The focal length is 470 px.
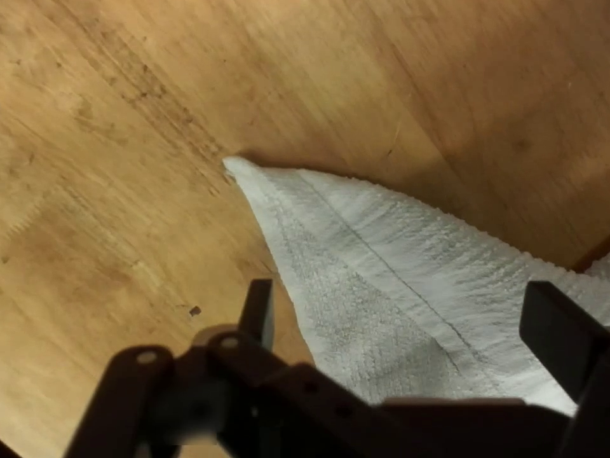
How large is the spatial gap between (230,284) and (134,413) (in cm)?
15.3

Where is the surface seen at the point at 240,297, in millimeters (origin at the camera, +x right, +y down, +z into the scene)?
(-34, 36, 244)

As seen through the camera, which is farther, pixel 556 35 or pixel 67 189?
pixel 67 189

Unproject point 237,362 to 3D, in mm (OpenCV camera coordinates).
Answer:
(-16, 31, 107)

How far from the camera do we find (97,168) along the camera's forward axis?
8.84 inches

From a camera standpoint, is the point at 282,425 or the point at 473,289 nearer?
the point at 282,425

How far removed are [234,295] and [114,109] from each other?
0.349 ft

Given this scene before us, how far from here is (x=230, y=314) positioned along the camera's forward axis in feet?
0.809

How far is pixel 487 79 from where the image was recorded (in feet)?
0.691

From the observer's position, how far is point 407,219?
0.689 feet

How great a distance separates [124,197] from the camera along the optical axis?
0.750 ft

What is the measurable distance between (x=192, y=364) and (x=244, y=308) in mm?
25

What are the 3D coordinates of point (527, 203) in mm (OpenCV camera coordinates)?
(109, -12, 227)

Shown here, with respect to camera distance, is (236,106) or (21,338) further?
(21,338)

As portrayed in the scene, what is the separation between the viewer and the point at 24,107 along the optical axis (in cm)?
21.7

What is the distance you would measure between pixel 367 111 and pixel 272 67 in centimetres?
4.7

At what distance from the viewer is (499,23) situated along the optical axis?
20.4 centimetres

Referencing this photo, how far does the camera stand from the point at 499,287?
0.706 ft

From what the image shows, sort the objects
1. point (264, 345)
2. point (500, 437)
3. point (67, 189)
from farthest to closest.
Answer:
point (67, 189), point (264, 345), point (500, 437)

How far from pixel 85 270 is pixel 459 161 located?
0.640ft

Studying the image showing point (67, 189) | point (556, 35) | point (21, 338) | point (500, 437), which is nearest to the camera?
point (500, 437)

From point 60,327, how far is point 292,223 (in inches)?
5.52

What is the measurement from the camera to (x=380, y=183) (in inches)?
8.84
